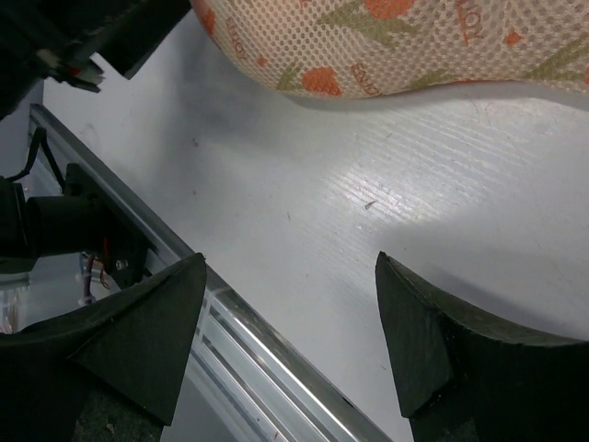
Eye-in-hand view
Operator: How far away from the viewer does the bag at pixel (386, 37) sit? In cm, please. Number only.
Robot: 15.0
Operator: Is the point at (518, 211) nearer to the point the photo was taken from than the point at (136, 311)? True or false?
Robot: False
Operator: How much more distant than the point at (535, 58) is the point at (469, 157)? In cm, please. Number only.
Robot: 2.9
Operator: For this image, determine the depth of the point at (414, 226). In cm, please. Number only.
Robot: 17.8
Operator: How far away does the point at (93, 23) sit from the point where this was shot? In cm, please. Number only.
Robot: 17.6
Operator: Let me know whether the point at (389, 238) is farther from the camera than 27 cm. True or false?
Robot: False
